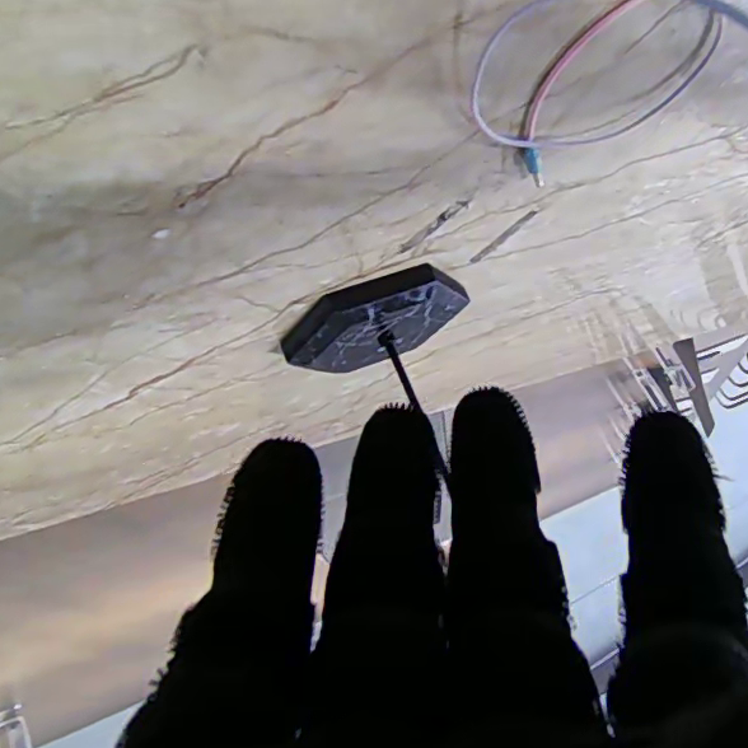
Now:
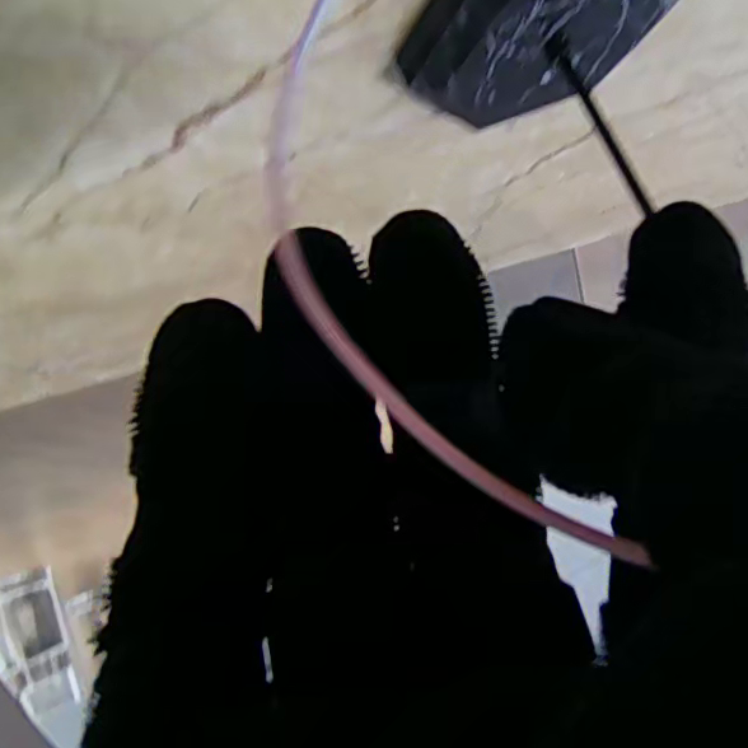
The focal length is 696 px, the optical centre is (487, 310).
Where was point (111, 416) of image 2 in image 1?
[35, 557]
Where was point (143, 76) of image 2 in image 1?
[117, 372]
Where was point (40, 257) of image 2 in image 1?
[20, 460]
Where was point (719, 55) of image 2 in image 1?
[517, 310]
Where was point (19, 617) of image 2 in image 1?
out of view
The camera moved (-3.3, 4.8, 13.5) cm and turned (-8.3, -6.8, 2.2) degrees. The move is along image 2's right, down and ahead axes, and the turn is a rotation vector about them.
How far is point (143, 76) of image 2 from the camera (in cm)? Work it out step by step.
Same point in image 1: (117, 372)
Lens distortion: small
Without the rotation = (117, 372) rotated by (8.3, 6.8, -2.2) degrees = (219, 282)
Shift in y = 282 - 76 = 206 px
Pixels from centre = 282 - 310 = -28 px
Depth = (focal length * move down - pixels from centre * move ahead) / shift = (696 * 4.8 - (-28) * 13.5) / 206 = (3340.8 - (-378)) / 206 = 3718.8 / 206 = 18.1 cm
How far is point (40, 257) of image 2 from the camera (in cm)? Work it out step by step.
Same point in image 1: (20, 460)
Lens distortion: small
Without the rotation = (20, 460) rotated by (8.3, 6.8, -2.2) degrees = (143, 365)
Shift in y = 365 - 257 = 108 px
Pixels from centre = 365 - 310 = 55 px
Depth = (focal length * move down - pixels from centre * move ahead) / shift = (696 * 4.8 - 55 * 13.5) / 108 = (3340.8 - 742.5) / 108 = 2598.3 / 108 = 24.1 cm
